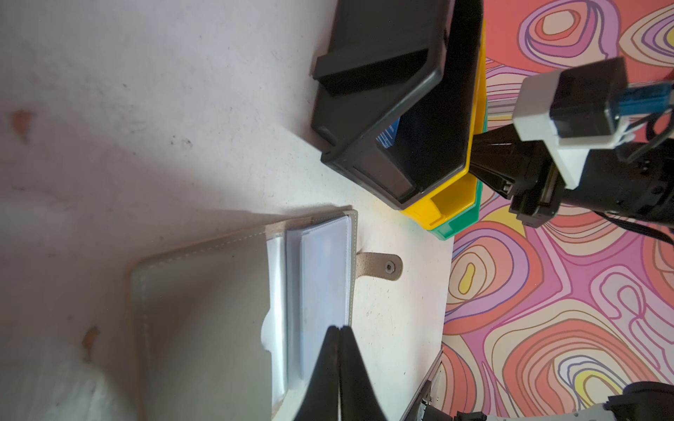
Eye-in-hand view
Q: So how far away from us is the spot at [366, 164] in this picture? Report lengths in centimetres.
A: 14.4 centimetres
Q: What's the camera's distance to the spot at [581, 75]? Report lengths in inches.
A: 5.4 inches
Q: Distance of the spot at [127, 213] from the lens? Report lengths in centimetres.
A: 7.8 centimetres
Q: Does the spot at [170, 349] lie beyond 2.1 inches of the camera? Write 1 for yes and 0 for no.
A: 1
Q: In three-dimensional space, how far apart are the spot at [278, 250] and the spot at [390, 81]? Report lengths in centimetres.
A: 10.1 centimetres
